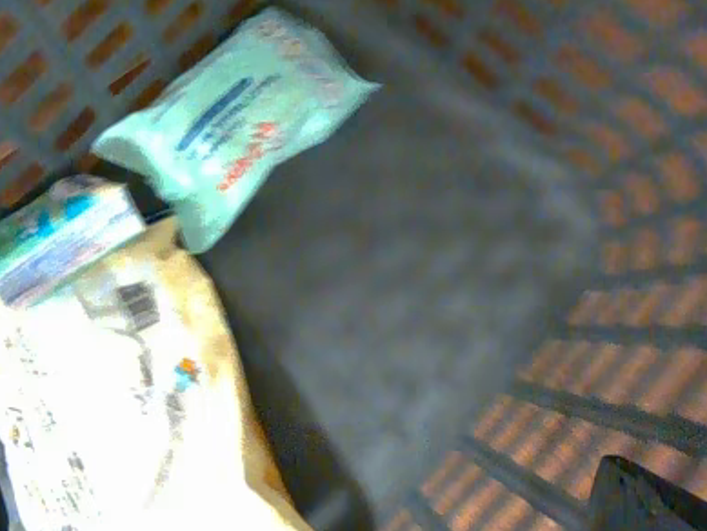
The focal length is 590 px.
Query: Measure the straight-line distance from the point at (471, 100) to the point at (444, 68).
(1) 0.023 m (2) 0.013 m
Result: 1
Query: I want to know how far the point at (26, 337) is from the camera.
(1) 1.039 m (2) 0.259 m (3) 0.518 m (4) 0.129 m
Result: 2
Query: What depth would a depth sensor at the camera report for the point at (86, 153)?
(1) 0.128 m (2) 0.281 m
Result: 2
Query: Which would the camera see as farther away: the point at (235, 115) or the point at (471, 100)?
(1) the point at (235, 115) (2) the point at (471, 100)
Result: 2
